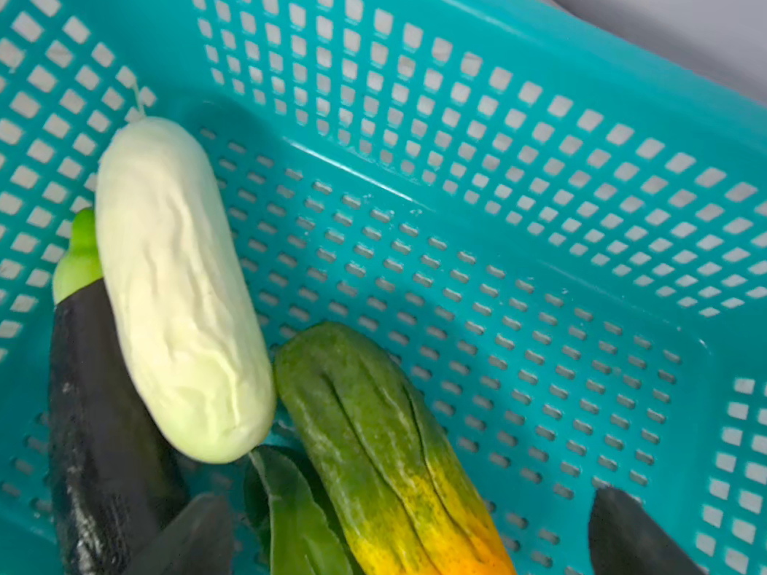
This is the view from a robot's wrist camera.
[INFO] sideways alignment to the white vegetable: left by 7.5 cm
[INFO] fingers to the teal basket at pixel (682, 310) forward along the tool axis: 12.3 cm
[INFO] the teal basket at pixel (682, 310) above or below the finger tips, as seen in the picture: above
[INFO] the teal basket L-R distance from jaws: right by 13.0 cm
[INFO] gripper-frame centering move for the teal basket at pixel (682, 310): right by 13.0 cm, down by 4.2 cm
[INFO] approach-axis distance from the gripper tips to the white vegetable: 8.2 cm
